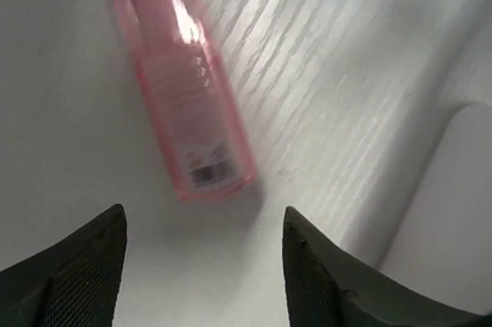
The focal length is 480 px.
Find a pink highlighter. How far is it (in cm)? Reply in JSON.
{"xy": [158, 7], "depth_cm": 14.0}
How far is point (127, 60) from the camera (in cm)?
14.3
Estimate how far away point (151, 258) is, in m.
0.17
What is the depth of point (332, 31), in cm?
15.0
